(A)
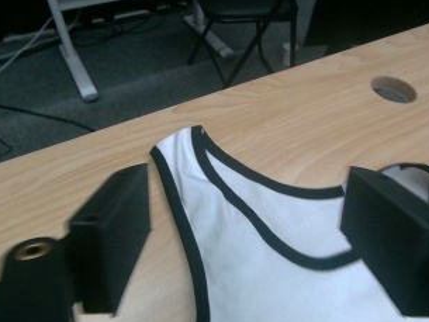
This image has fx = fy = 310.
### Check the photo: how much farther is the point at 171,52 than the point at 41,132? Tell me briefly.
Around 43 centimeters deeper.

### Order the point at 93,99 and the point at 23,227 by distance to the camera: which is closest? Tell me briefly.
The point at 23,227 is closer.

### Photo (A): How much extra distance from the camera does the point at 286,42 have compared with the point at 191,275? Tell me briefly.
Roughly 158 centimeters.

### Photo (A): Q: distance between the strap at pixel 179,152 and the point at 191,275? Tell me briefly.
It comes to 10 centimeters.

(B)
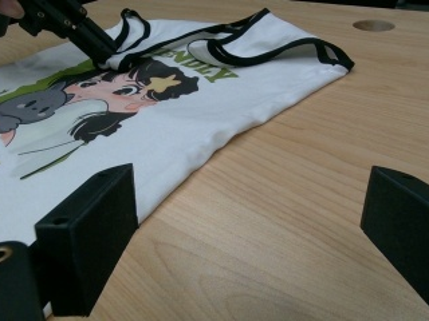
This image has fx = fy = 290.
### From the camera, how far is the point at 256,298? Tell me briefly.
The depth is 12 centimeters.

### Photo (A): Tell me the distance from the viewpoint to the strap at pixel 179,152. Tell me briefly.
It's 24 centimeters away.

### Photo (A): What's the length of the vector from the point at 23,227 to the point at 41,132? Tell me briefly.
Best guess: 124 centimeters.

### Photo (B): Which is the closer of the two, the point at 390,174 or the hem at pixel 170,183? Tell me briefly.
The point at 390,174, by the look of it.

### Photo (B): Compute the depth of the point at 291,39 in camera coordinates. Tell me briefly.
Estimated at 30 centimeters.

